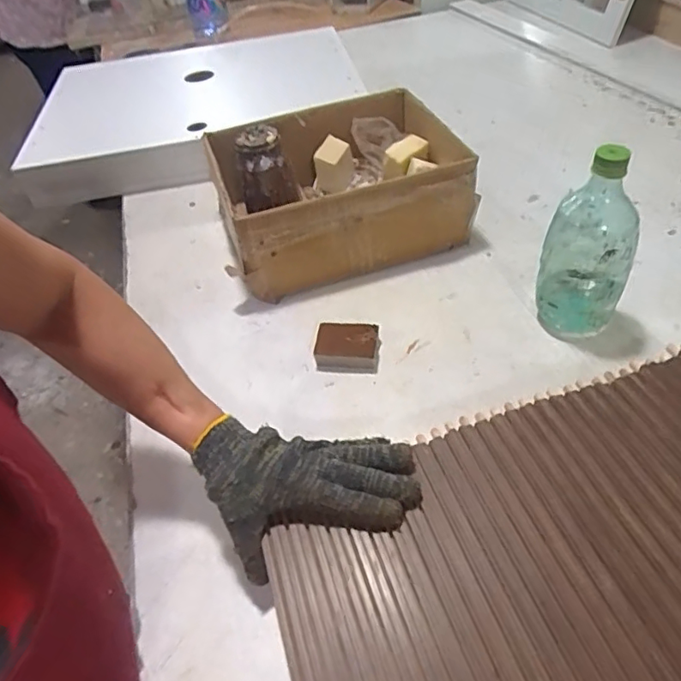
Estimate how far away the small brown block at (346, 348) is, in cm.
64.8
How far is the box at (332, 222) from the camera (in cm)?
78.8
